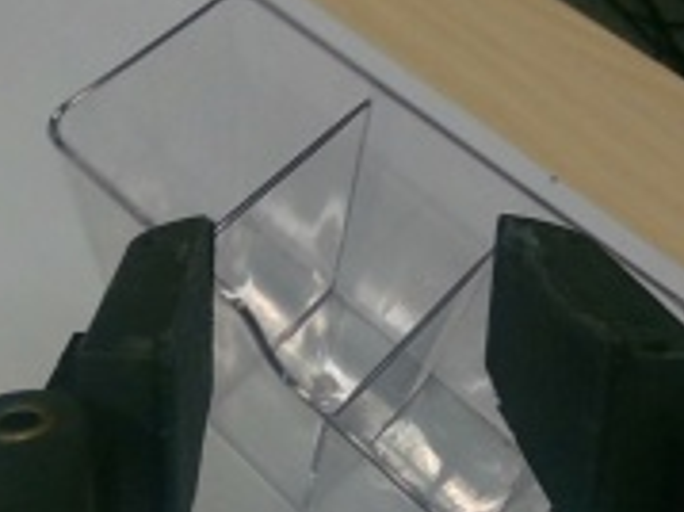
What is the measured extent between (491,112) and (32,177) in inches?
6.96

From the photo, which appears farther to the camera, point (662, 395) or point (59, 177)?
point (59, 177)

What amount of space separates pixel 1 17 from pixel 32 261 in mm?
111

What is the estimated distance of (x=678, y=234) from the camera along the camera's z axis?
315mm

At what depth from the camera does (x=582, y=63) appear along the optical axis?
13.90 inches

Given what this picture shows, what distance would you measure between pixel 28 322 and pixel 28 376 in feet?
0.06

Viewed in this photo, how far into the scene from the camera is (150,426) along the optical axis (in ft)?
0.24

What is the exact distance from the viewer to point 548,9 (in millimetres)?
368

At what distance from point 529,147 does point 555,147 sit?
11 mm

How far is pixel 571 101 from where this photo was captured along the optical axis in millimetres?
342

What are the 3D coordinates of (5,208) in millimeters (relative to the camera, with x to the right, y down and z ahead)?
(-114, -16, 271)

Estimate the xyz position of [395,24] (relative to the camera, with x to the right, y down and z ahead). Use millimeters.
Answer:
(22, -98, 352)

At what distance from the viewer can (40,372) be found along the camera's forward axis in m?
0.25

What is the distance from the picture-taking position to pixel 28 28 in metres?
0.31

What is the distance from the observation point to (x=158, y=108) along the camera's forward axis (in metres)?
0.20
